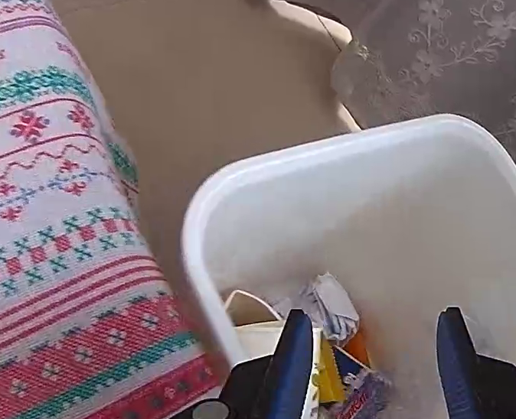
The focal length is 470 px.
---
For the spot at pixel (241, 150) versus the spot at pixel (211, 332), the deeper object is the spot at pixel (241, 150).
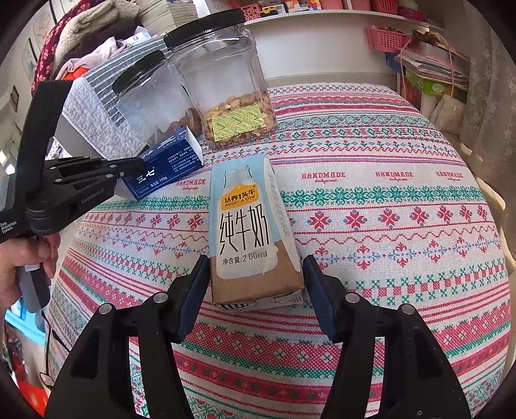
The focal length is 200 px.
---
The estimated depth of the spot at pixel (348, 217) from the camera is 140 mm.
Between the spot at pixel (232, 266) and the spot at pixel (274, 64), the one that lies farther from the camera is the spot at pixel (274, 64).
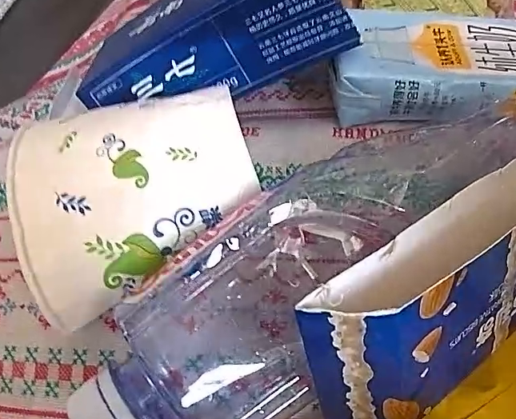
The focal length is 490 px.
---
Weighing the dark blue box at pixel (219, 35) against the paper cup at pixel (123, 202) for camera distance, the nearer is the paper cup.
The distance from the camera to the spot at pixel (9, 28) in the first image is 206 mm.
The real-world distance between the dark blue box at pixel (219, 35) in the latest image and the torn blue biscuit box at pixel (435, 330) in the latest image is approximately 129 mm.
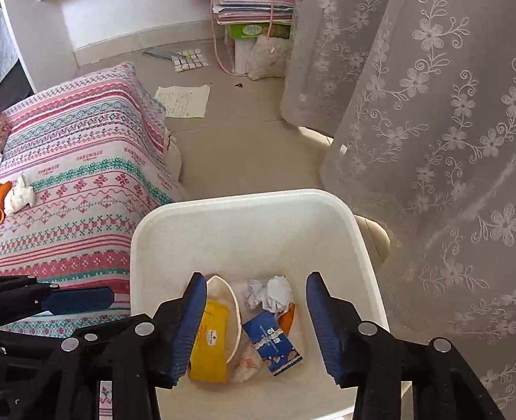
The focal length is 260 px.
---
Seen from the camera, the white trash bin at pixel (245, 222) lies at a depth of 278 mm.
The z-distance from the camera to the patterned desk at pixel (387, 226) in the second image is 125 mm.
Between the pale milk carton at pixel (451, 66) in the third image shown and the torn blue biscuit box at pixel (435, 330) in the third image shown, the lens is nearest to the torn blue biscuit box.
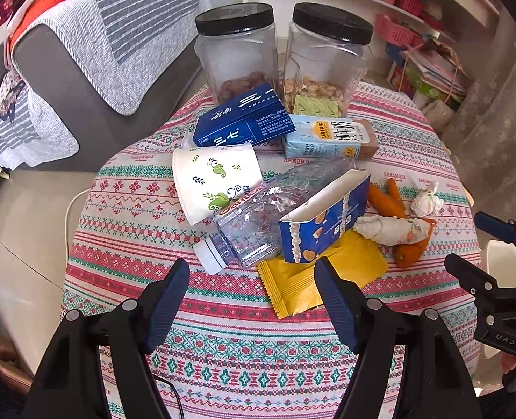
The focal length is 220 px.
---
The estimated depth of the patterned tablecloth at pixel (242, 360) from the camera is 164 mm.
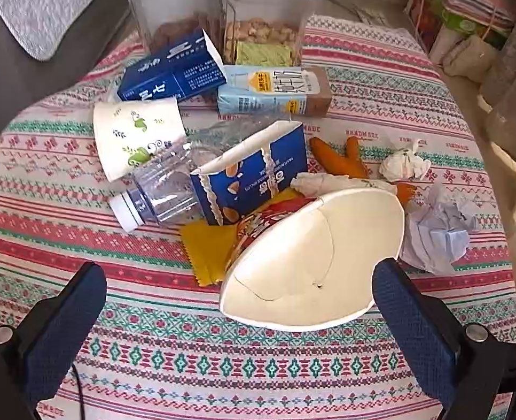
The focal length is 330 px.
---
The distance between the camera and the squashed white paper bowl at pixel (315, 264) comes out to 255 mm.
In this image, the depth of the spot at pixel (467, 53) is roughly 736 mm.
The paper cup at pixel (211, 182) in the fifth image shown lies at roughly 190 mm from the camera.
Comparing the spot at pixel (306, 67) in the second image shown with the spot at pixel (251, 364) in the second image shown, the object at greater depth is the spot at pixel (306, 67) in the second image shown.
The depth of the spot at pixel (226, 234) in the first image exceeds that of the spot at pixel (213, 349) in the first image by 39 mm.
